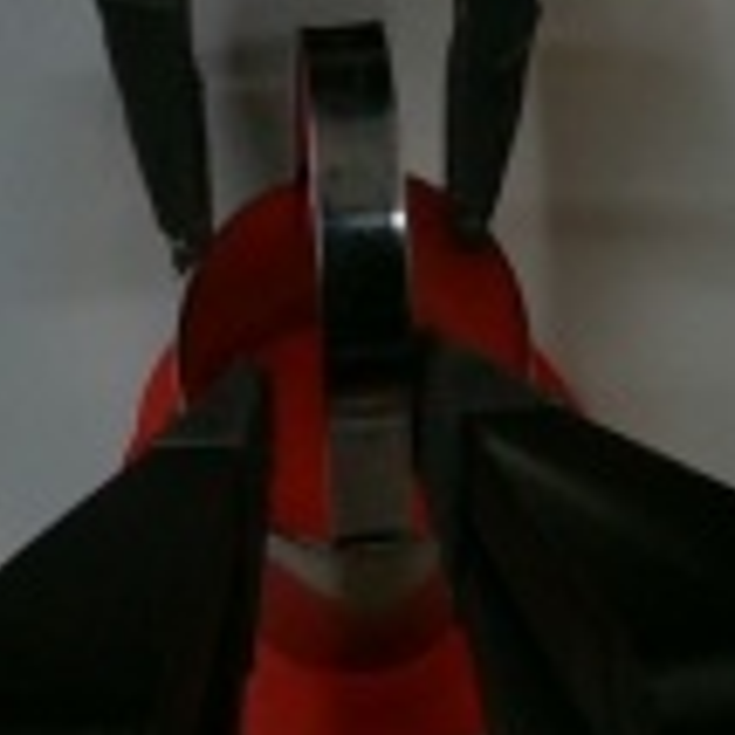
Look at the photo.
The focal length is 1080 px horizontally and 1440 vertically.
Input: Is pixel (140, 662) more remote from the camera than pixel (470, 175)? Return a boolean.
Output: False
Input: Along the viewing direction, how far away is pixel (374, 360), in cm? Digits only.
Output: 12.2
Input: Which is the far one, pixel (223, 298) or pixel (621, 346)?
Output: pixel (621, 346)
Input: I need to know if pixel (710, 449) is closer than 8 cm to the camera. Return a boolean.
Output: False
